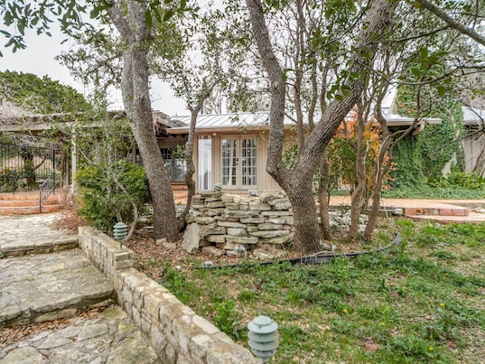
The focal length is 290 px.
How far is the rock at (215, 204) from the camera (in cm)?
503.5
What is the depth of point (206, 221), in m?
5.00
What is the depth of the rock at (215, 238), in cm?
495.7
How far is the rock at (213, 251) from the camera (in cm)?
483.2
